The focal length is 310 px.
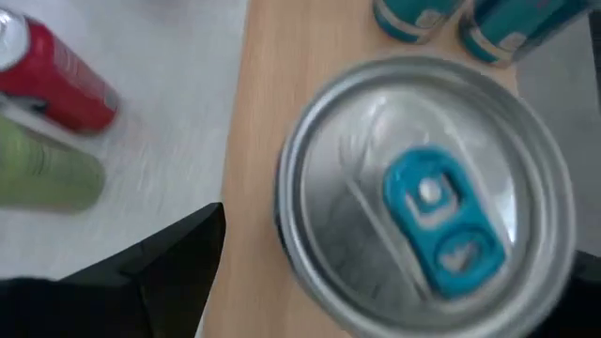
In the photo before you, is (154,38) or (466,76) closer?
(466,76)

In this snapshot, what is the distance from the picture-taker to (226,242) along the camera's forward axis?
17.2 cm

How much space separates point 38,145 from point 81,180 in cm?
6.4

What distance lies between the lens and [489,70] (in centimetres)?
21.2

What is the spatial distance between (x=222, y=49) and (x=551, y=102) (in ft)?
5.243

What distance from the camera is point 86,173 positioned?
0.275 meters

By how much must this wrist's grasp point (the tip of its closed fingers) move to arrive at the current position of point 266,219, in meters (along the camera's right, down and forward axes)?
(-0.030, 0.011, 0.068)

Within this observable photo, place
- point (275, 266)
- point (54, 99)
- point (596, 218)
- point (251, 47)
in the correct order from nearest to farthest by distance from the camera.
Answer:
point (275, 266), point (251, 47), point (54, 99), point (596, 218)

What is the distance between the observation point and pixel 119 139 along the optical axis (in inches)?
12.77

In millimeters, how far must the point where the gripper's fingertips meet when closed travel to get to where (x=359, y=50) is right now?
142

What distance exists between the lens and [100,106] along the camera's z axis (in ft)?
0.963

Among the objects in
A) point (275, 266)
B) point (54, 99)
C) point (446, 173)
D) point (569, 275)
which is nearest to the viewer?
point (569, 275)

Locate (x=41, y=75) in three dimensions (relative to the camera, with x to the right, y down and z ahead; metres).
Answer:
(-0.189, -0.068, 0.220)

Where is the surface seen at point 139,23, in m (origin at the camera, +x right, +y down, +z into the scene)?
(-0.188, -0.170, 0.354)

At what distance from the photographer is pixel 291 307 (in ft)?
0.552

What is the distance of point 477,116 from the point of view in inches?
3.83

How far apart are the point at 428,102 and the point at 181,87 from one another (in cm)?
31.0

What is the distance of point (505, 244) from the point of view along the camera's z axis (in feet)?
0.242

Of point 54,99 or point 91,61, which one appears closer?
point 54,99

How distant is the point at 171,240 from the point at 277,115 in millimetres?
128

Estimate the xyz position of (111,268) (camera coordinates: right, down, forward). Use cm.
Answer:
(-4.0, 2.1, 6.3)

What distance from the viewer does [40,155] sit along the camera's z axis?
0.708 ft

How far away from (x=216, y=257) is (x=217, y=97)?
27.9 centimetres

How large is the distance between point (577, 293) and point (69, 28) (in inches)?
18.28

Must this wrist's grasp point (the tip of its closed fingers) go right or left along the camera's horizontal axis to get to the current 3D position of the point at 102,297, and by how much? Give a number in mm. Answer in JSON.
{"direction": "left", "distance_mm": 44}

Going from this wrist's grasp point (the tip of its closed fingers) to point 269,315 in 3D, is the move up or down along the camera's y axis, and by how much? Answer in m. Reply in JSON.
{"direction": "down", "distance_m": 0.062}

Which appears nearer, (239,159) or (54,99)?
(239,159)
